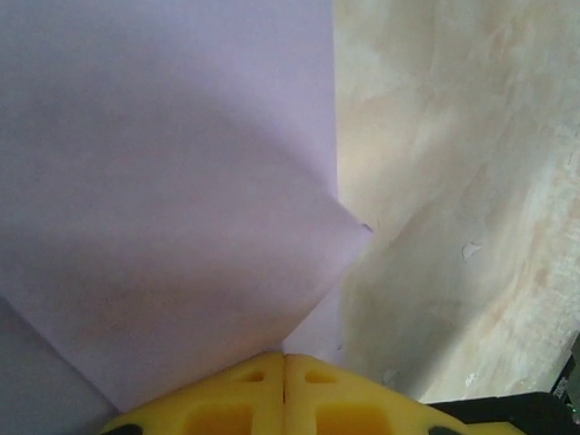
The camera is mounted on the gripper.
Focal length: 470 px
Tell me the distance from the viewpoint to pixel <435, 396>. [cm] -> approximately 17.3 centimetres
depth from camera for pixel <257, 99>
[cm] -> approximately 7.4 centimetres
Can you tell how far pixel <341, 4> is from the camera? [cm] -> approximately 8.2 centimetres
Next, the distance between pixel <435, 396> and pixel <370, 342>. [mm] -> approximately 68 millimetres
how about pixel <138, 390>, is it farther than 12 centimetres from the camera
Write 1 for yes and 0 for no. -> 0
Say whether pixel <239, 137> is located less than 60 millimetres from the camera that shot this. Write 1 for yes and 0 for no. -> 0
